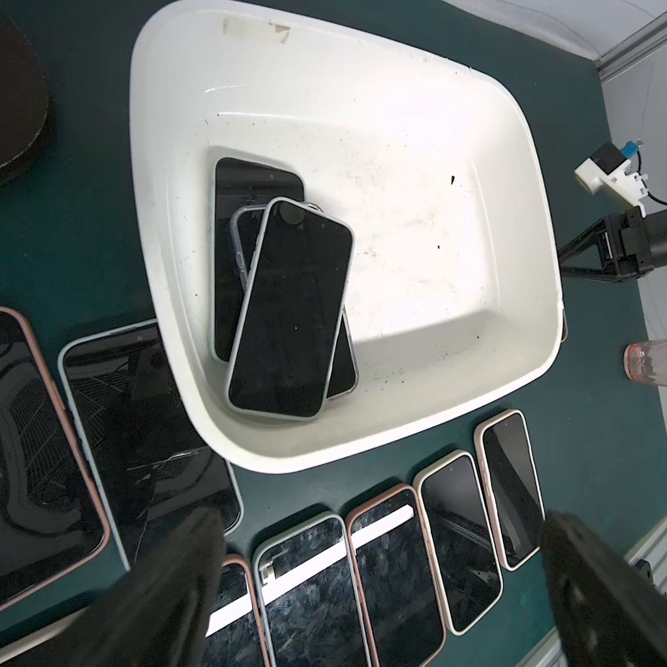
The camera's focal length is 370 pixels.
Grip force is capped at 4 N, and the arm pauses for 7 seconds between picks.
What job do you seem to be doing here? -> Sorting phones with a bin
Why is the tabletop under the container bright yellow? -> The tabletop isn't yellow; it is dark green.
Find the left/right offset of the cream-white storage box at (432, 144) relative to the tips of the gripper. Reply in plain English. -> Best guess: 5.3 centimeters right.
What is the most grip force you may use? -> 4 N
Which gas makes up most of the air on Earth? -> Nitrogen
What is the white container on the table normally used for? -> It is normally used for holding or carrying loose items.
